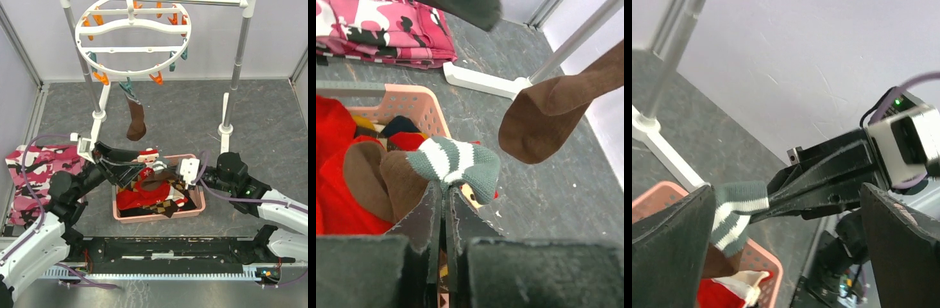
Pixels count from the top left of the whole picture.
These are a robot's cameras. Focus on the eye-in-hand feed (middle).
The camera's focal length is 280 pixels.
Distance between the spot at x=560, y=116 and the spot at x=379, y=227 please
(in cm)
approx. 22.1 cm
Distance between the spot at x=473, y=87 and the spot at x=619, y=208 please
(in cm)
approx. 38.3 cm
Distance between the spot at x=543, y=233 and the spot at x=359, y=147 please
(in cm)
approx. 33.2 cm
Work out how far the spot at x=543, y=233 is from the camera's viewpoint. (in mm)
approx. 451 mm
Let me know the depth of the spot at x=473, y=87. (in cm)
approx. 52.9 cm
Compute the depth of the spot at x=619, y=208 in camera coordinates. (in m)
approx. 0.587 m
